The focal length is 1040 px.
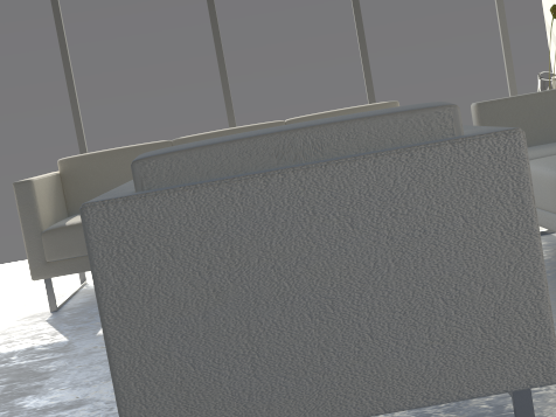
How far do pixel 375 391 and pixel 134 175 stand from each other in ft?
1.79

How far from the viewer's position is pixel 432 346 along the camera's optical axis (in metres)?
1.73

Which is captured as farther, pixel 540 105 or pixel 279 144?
pixel 540 105

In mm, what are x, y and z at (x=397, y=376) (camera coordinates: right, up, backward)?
(201, -282, -1735)

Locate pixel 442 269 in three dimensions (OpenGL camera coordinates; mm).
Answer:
(273, -101, -1719)

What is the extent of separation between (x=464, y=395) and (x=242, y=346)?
382 mm

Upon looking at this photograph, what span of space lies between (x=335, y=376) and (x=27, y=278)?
14.9ft

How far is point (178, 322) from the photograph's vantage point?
5.65 feet

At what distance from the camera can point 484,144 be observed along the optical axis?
5.58ft

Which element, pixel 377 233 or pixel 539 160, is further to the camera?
pixel 539 160

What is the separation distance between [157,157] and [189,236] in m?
0.16

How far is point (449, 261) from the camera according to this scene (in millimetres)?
1717

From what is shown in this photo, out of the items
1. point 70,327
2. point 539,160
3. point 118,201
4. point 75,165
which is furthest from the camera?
point 75,165

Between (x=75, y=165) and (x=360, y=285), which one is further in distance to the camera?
(x=75, y=165)

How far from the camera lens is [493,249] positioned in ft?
5.63

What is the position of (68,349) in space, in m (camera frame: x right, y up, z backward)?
(-0.73, -0.50, -3.64)

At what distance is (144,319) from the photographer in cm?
172

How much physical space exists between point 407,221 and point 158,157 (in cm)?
43

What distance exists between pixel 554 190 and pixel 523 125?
3.67 feet

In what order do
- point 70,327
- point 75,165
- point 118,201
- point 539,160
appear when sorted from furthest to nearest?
1. point 75,165
2. point 70,327
3. point 539,160
4. point 118,201

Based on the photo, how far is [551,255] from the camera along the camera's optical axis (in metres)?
3.82

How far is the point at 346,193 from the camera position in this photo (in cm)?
171

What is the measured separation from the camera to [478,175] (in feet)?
5.60
